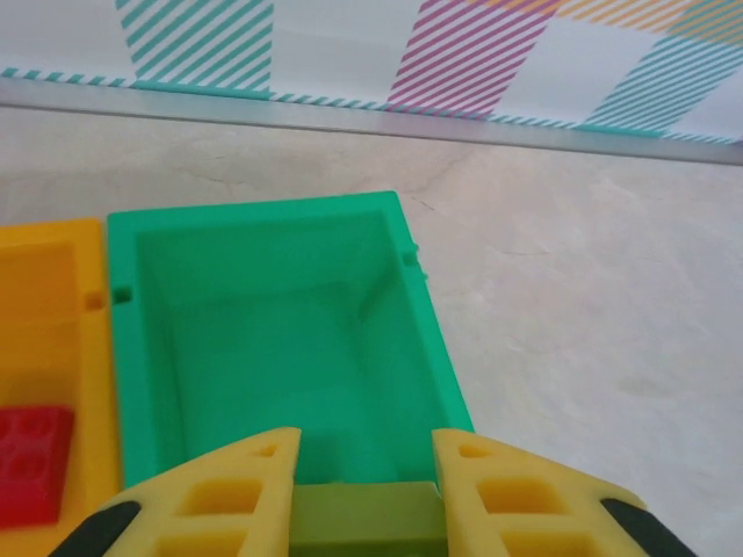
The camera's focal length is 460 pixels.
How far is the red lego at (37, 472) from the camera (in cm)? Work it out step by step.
Real size ~ 4.8 cm
Opposite edges: (37, 406), (37, 525)
Size in pixels = 525 - 406 = 119 px
Distance = focal length * real size / size in pixels = 460 * 4.8 / 119 = 18.6 cm
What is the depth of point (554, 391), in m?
0.27
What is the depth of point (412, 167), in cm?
31.6
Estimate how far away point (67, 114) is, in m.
0.27
